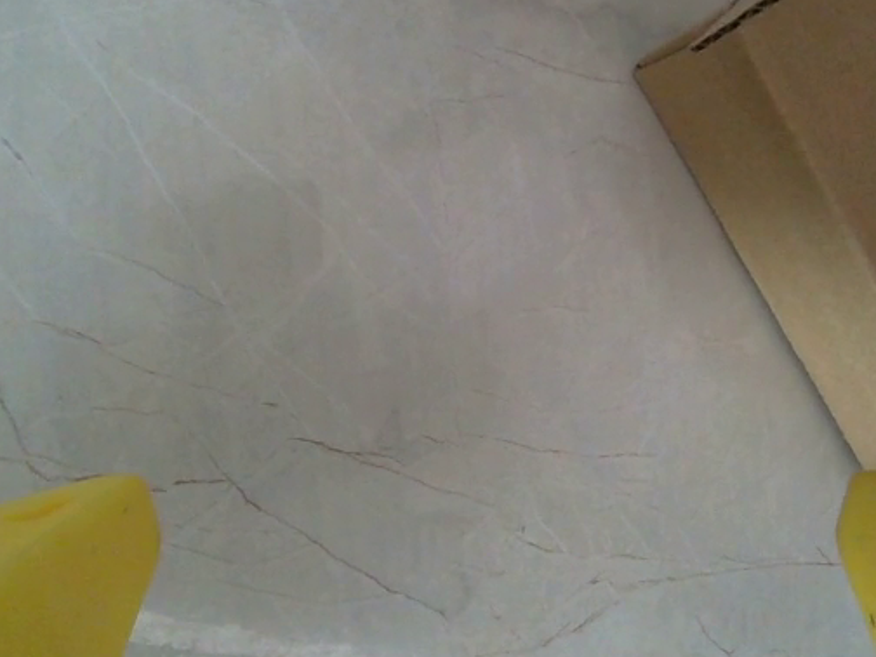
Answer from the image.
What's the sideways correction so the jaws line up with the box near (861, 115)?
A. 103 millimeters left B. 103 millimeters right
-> B
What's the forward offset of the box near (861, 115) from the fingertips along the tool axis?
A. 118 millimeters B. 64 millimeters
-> A
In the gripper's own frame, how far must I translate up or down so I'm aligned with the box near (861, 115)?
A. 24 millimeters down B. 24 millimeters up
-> B
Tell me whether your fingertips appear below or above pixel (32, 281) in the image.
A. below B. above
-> A
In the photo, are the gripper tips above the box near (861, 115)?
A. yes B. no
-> B
